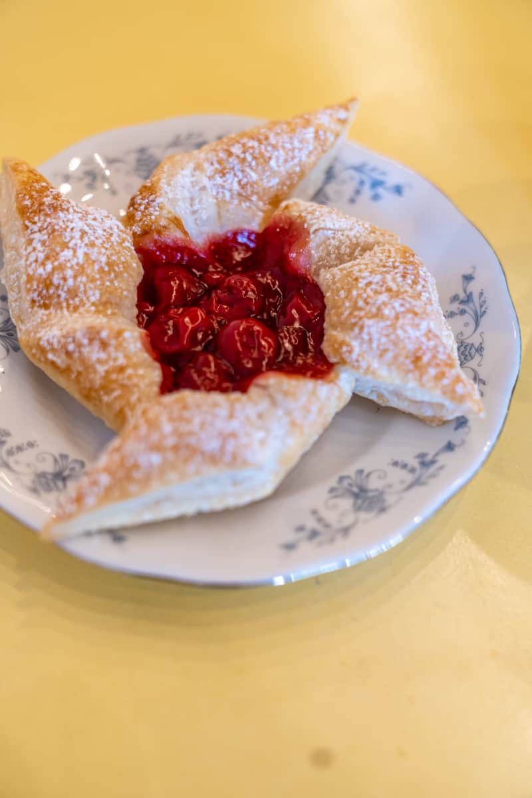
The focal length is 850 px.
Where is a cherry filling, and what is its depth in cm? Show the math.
Pixel: (231, 308)
Opposite edges: (137, 310), (324, 306)
Span in pixels = √((324 − 137)² + (310 − 306)²) = 187 px
True span ≈ 6.0 cm
Depth = focal length × true span ÷ span in pixels = 850 × 6.0 ÷ 187 = 27.3 cm
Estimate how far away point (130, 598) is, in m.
0.24
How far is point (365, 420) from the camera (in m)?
0.27
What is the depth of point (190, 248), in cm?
29.3
